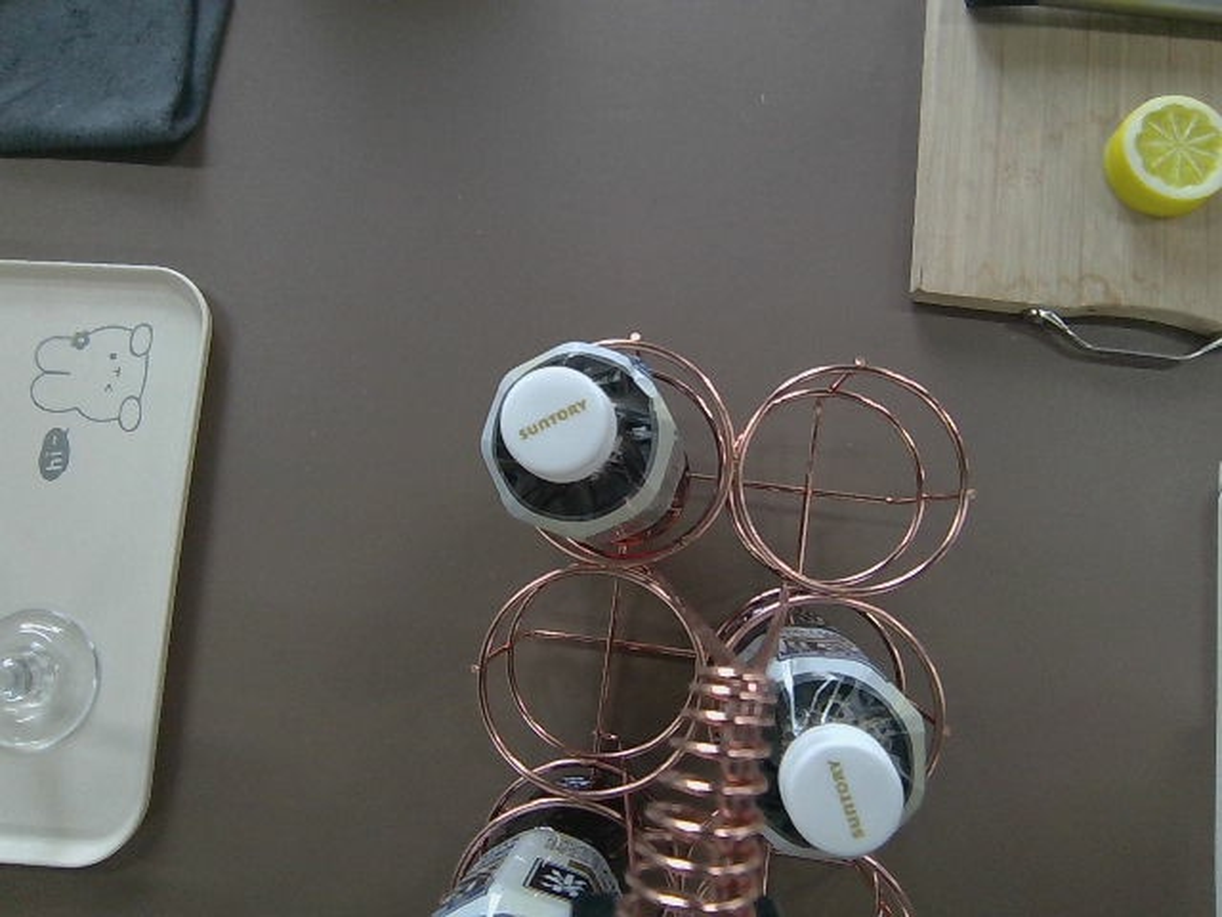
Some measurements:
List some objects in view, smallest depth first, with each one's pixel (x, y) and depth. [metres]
1. bottle with white cap: [581, 442]; 0.281 m
2. bottle with white cap: [548, 860]; 0.320 m
3. clear glass: [48, 665]; 0.449 m
4. yellow lemon half: [1165, 157]; 0.468 m
5. white tray: [102, 367]; 0.479 m
6. wooden cutting board: [1016, 209]; 0.486 m
7. dark gray cloth: [77, 75]; 0.501 m

